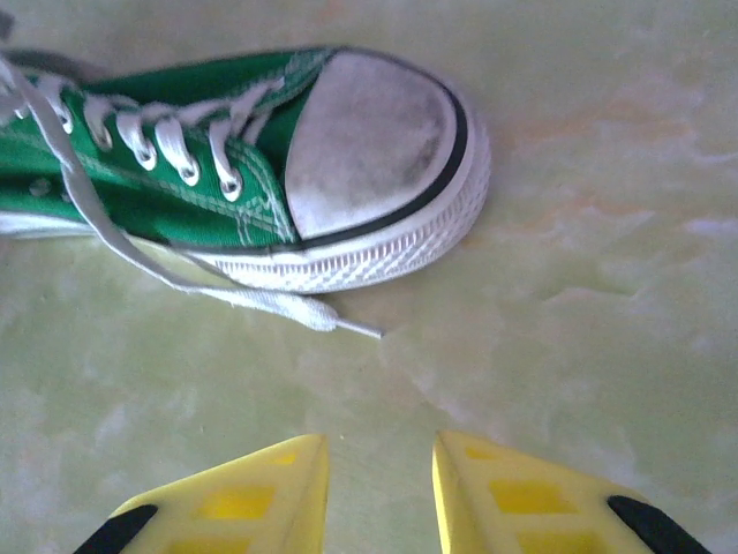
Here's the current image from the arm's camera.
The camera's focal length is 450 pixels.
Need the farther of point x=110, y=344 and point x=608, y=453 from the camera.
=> point x=110, y=344
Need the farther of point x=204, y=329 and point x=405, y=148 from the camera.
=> point x=204, y=329
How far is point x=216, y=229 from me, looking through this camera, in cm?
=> 15.0 cm
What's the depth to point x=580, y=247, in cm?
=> 14.8 cm
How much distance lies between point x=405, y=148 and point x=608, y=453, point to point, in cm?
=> 10.7 cm
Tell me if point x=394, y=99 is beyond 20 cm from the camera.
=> no
